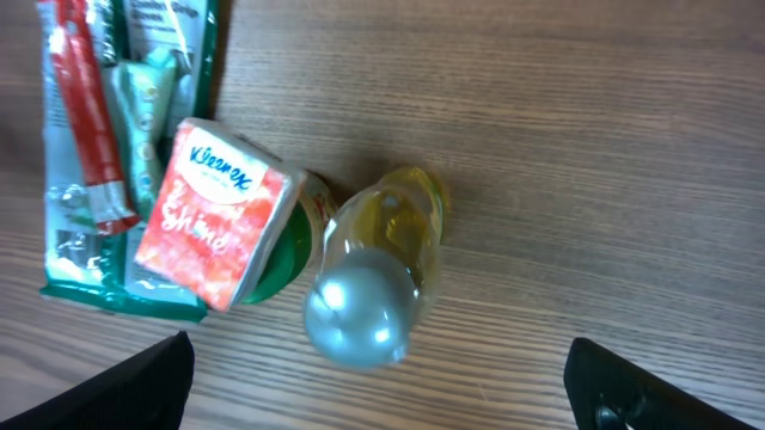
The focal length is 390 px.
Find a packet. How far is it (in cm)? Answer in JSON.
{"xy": [230, 191], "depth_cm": 16.5}
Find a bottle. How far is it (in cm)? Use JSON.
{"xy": [373, 293], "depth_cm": 10.4}
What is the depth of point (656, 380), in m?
0.070
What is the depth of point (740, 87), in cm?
21.5
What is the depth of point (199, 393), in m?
0.332
